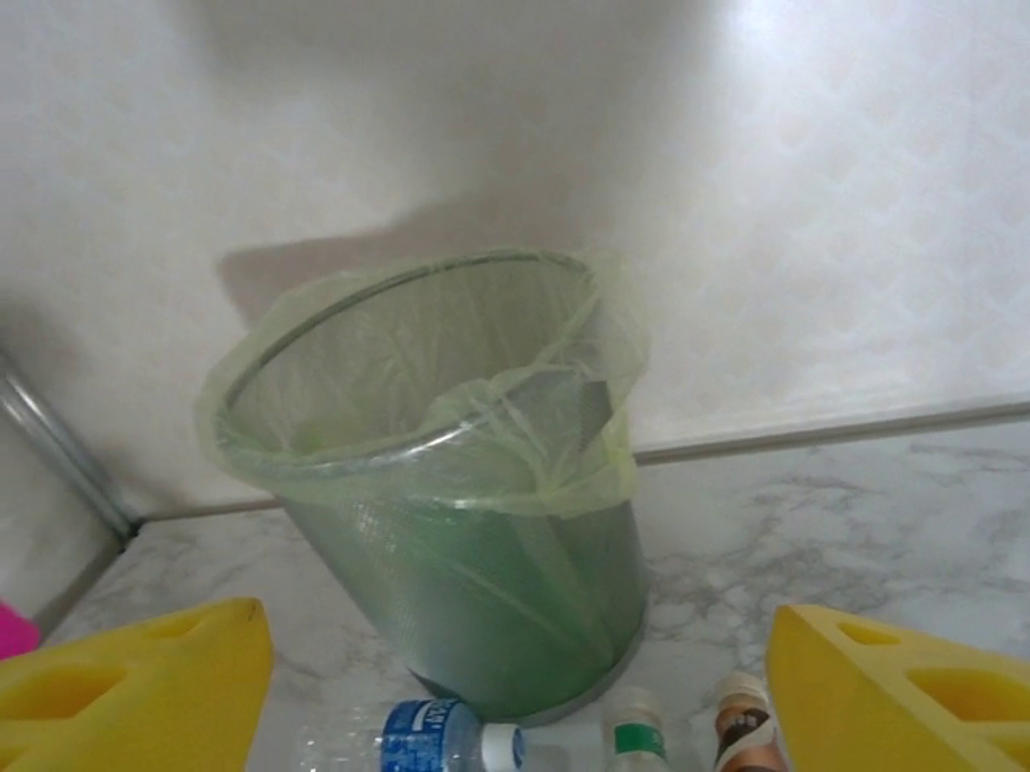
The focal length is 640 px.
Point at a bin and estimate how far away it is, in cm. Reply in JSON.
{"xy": [469, 484], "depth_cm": 32.1}
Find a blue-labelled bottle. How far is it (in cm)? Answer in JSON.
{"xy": [422, 745], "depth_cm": 41.7}
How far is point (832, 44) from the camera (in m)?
0.455
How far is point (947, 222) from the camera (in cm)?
51.3
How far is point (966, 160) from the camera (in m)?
0.486
